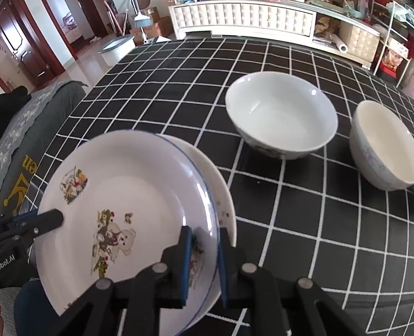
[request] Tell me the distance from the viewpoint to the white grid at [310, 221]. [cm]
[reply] about 15.6 cm
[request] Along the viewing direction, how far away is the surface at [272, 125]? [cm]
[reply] about 19.6 cm
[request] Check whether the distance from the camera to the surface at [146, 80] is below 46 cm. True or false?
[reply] true
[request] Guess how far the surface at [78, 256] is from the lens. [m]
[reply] about 0.131 m
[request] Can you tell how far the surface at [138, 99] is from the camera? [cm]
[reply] about 28.3 cm
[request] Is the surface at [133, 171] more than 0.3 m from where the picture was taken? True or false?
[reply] false
